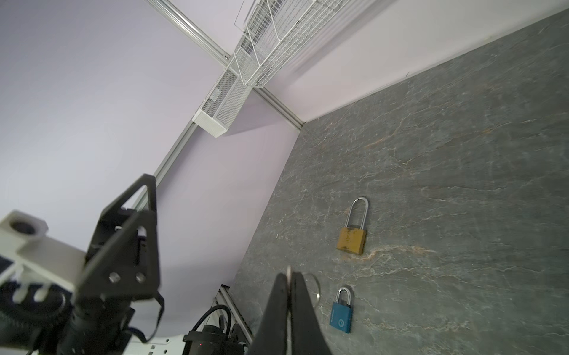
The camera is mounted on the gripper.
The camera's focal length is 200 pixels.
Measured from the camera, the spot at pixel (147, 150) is 0.664 m away.
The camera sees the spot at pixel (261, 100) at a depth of 0.891 m.
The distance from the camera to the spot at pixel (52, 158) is 0.552 m.
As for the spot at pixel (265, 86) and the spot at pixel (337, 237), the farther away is the spot at pixel (265, 86).
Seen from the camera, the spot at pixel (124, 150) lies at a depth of 0.633 m.
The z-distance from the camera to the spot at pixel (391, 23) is 0.474 m.
